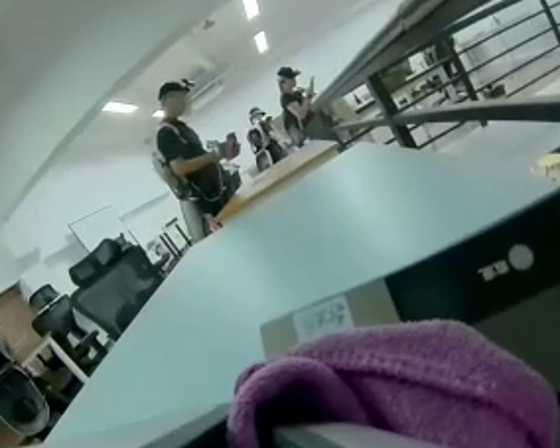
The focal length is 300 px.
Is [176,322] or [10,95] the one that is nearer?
[176,322]

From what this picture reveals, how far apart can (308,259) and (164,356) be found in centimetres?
27.7

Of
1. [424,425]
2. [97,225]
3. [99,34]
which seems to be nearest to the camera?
[424,425]

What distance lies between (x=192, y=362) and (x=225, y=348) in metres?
0.059

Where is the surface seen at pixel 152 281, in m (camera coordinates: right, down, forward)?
(-0.718, 0.317, 1.559)

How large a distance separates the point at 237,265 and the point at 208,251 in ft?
1.081

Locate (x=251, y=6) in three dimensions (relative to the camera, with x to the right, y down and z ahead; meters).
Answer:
(-0.363, -3.373, 4.127)

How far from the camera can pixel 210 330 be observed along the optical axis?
1.387 ft

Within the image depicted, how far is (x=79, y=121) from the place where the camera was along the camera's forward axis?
2380 mm

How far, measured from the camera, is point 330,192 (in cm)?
72.5

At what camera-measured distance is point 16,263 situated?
282.8cm

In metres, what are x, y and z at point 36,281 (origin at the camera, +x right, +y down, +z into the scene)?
(-3.051, 0.660, 2.964)

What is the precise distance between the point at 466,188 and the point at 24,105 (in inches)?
141.09

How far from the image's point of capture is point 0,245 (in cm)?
273.0

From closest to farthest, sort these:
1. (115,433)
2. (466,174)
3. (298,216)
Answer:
(115,433), (466,174), (298,216)

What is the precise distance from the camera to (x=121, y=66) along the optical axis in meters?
2.220

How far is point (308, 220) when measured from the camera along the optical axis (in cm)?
63.6

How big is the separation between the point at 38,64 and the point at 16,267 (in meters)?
2.381

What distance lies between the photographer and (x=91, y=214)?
14.319ft

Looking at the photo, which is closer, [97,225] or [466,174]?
[466,174]

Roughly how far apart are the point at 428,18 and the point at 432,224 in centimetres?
36.3

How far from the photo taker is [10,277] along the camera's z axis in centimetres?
266.6

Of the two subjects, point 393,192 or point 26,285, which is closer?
point 393,192
